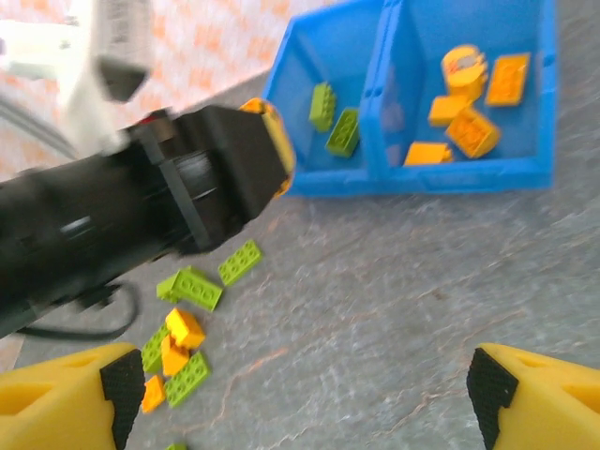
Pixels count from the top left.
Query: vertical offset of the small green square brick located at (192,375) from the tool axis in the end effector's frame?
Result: Move 0.288m down.
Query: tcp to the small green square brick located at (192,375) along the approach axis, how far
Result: Roughly 0.247m ahead of the tips.
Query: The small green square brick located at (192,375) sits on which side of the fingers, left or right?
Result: Left, no doubt.
